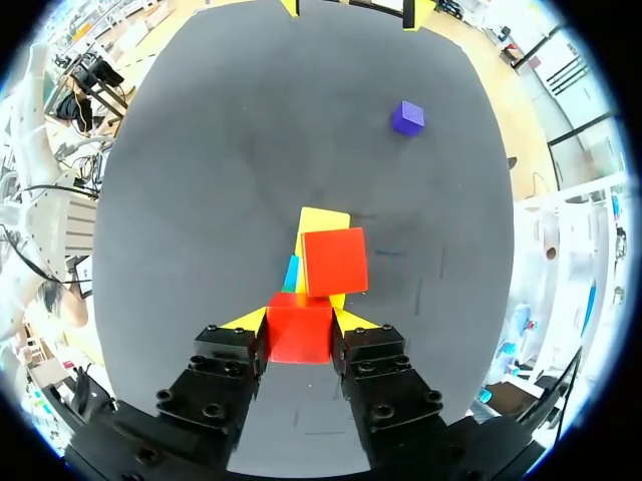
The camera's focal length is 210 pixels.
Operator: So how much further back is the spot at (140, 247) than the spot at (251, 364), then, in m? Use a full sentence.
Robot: The difference in camera distance, the spot at (140, 247) minus the spot at (251, 364), is 0.14 m.
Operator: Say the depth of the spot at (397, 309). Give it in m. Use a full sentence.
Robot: The camera depth at the spot at (397, 309) is 0.21 m.
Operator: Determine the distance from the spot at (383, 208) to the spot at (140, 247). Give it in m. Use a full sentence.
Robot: The vector from the spot at (383, 208) to the spot at (140, 247) has a length of 0.29 m.
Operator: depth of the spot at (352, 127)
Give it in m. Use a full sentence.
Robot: Measured from the camera, the spot at (352, 127) is 0.23 m away.
